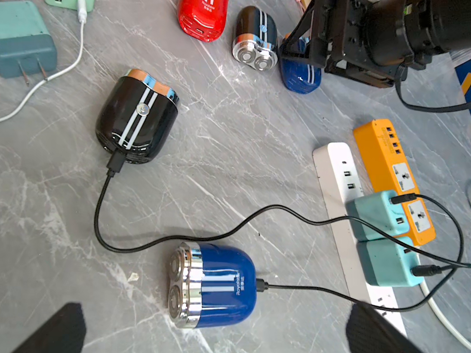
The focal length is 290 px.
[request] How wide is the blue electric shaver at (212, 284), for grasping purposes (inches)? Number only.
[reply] 3
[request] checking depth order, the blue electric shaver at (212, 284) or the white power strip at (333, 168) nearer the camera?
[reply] blue electric shaver
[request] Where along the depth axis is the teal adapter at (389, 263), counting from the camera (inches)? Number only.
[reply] 11
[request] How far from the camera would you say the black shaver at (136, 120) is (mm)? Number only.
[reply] 227
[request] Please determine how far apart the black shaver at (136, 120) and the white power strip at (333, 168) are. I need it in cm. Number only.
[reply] 23
